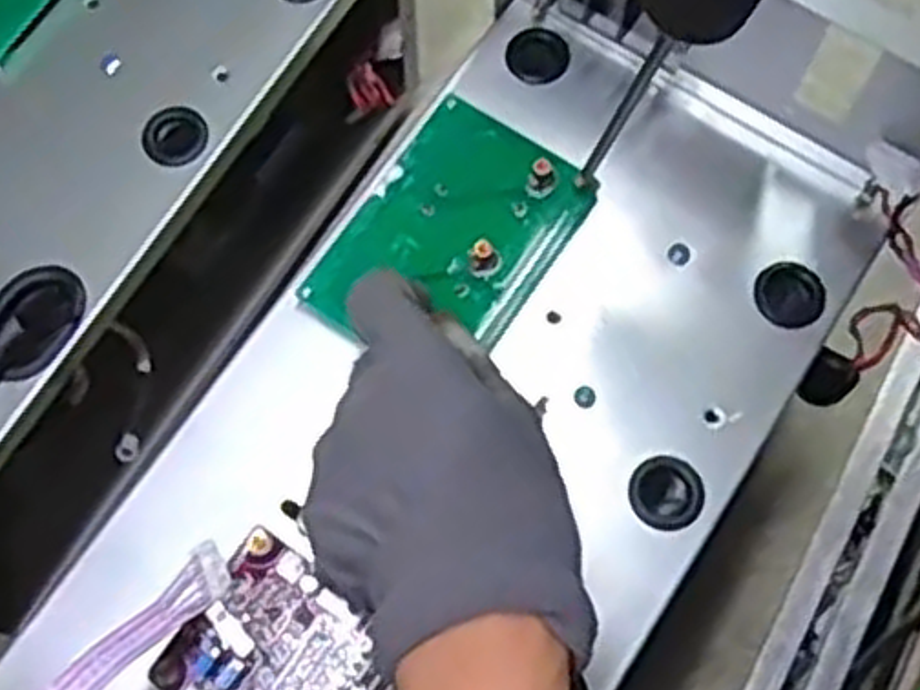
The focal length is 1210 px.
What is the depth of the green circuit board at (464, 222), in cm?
46.0
